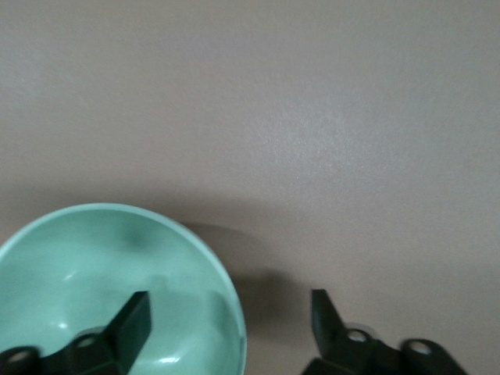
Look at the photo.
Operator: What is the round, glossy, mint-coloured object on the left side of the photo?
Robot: The object is a bowl.
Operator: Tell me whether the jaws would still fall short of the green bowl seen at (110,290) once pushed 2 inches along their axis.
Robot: no
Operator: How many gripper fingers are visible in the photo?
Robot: Two gripper fingers are visible.
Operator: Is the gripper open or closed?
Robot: It is open.
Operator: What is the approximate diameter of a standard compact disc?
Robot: A standard compact disc is approximately 12 centimetres in diameter.
